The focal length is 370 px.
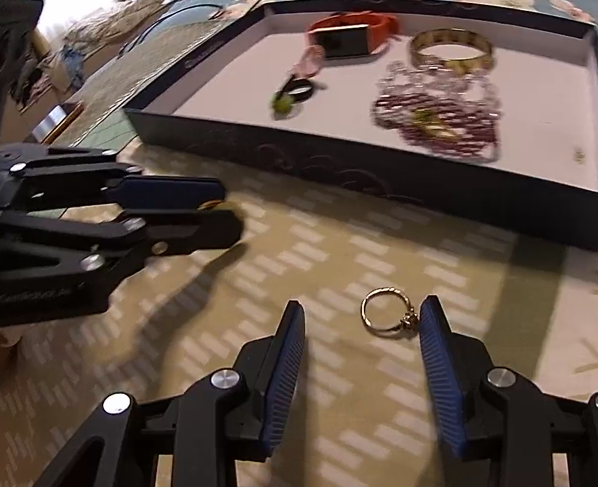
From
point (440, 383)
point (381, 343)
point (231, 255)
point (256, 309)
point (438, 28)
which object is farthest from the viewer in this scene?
point (438, 28)

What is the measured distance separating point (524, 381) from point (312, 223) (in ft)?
0.38

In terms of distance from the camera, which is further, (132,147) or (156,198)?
(132,147)

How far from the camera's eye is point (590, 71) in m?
0.17

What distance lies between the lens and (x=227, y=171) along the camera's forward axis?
0.21 m

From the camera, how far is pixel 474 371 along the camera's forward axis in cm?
8.0

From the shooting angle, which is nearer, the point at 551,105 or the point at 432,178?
the point at 432,178

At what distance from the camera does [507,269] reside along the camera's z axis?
12.5cm

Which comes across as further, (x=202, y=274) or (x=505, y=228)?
(x=202, y=274)

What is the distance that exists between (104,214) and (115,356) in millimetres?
103

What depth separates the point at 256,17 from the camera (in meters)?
0.31

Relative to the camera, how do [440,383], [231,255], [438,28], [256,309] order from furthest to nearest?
[438,28], [231,255], [256,309], [440,383]

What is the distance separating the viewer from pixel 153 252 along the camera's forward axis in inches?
5.51

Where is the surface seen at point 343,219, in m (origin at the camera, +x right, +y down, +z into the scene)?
(0.019, -0.011, 0.162)

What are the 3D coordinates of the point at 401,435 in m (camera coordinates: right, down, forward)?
(0.031, 0.062, 0.104)

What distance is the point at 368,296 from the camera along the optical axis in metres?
0.14

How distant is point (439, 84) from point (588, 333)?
161mm

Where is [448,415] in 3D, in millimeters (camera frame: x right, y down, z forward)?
(34, 42, 76)

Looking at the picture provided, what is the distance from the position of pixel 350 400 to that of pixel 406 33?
27.0 centimetres

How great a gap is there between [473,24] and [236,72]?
0.20 m

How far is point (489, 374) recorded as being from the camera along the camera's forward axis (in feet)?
0.24

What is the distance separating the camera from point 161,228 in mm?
143

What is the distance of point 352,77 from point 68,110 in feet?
1.11
